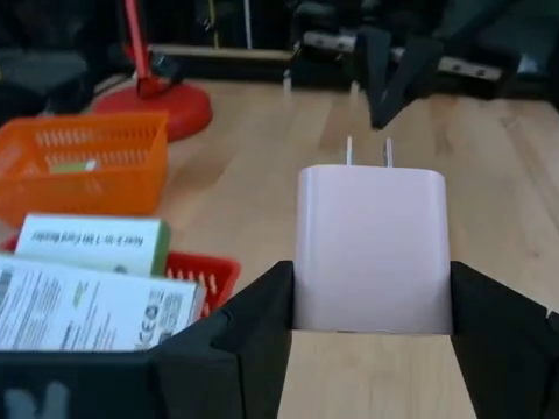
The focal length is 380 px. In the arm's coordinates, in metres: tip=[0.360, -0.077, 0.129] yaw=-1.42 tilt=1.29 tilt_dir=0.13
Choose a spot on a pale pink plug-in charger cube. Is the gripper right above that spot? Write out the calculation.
Pale pink plug-in charger cube: pixel (373, 247)
Spot straight below the gripper: (358, 279)
Error right in the picture ≈ 0.001 m
Error up in the picture ≈ -0.008 m, after correcting for the viewing angle (in raw pixels, the point is above the landing spot)
Picture right, in the arm's axes = (cos(yaw), sin(yaw)) = (cos(-1.42), sin(-1.42)) = (0.150, -0.989)
Picture up, in the arm's axes = (-sin(yaw), cos(yaw)) = (0.989, 0.150)
Move = error right × picture right + error up × picture up = 0.001 × (0.150, -0.989) + (-0.008) × (0.989, 0.150) = (-0.008, -0.002) m
New position = tip + move = (0.360, -0.077) + (-0.008, -0.002) = (0.352, -0.079) m
Distance to move = √((-0.008)² + (-0.002)²) = 0.008 m
Lined up (within 0.02 m)? 0.008 < 0.02, so yes
